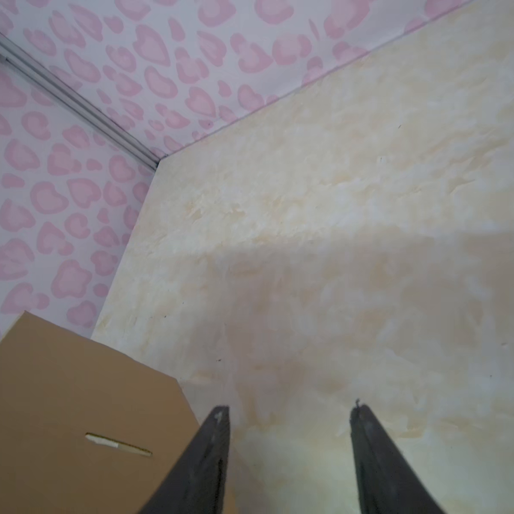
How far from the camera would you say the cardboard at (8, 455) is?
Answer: Approximately 148 millimeters
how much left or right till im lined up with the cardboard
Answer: 145 millimeters left
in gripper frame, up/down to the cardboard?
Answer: 64 millimeters down
